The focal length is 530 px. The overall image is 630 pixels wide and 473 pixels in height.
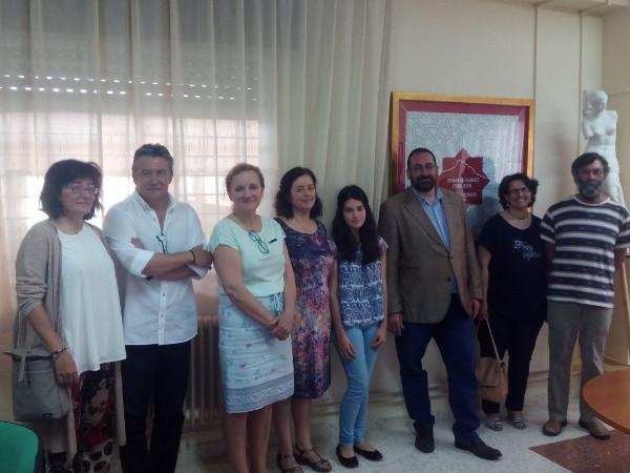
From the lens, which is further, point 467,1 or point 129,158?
point 467,1

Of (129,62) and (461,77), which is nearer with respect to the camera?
(129,62)

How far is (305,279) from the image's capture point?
7.88 feet

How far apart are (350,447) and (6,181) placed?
1980 millimetres

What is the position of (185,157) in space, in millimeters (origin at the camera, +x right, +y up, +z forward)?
(-616, 376, 2535)

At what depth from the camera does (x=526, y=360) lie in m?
3.03

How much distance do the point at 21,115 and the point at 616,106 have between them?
3.44 metres

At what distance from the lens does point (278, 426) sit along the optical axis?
8.16 ft

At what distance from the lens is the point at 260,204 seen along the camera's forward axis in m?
2.68

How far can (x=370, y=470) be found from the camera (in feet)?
8.41

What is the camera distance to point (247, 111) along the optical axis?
2621 mm

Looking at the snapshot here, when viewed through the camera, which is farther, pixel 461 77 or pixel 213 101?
pixel 461 77

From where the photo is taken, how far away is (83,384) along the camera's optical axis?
1.92 metres

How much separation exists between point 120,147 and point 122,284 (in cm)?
70

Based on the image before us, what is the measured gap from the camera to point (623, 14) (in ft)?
11.1

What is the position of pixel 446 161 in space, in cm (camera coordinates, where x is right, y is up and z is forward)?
(77, 44, 310)

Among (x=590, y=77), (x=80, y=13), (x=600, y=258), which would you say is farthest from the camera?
(x=590, y=77)

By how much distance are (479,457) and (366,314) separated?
93 centimetres

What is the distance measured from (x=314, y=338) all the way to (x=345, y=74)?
1.36 metres

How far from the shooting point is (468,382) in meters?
2.75

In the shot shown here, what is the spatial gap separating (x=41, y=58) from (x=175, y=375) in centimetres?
144

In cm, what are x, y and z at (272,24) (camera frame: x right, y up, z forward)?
(-21, 103, 261)

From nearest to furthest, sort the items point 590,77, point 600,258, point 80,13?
point 80,13 < point 600,258 < point 590,77
